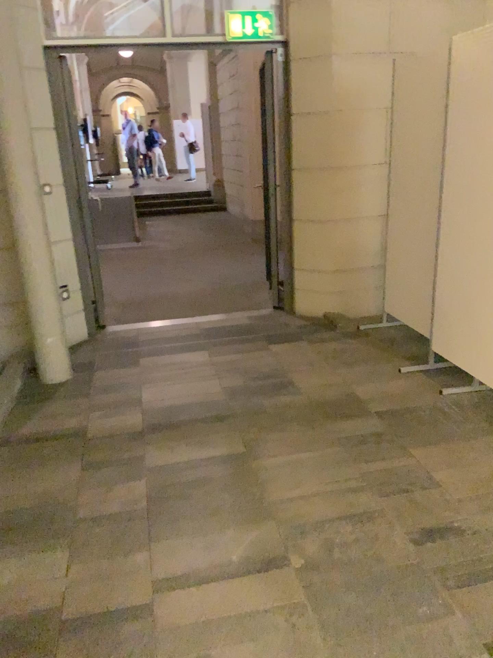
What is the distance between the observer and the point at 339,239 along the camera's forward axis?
4457mm

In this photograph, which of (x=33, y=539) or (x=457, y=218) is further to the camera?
(x=457, y=218)

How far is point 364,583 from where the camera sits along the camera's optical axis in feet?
6.18

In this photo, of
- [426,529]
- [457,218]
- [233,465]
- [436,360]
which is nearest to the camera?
[426,529]

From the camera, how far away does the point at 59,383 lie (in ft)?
11.8

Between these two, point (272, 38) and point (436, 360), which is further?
point (272, 38)

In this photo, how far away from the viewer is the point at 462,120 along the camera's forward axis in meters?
2.92

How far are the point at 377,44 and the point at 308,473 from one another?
3203 mm

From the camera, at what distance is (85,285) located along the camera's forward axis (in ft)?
14.8

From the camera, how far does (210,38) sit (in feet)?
13.6

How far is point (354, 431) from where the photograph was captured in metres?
2.85

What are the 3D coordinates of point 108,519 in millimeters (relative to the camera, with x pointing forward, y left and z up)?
(2270, 568, -815)

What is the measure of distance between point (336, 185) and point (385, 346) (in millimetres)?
1345

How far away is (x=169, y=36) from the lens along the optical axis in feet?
13.6

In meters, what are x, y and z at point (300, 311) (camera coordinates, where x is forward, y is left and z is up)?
(4.68, -0.47, 0.09)

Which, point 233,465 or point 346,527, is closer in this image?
point 346,527

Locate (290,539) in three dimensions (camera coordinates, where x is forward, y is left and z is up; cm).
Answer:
(210, -17, -83)

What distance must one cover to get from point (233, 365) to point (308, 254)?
1.27m

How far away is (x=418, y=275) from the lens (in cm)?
372

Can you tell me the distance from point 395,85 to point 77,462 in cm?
322

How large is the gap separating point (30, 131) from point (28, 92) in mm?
278

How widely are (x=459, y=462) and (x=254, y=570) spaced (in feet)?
3.69

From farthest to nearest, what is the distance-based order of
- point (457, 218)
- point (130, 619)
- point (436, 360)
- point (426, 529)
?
point (436, 360)
point (457, 218)
point (426, 529)
point (130, 619)
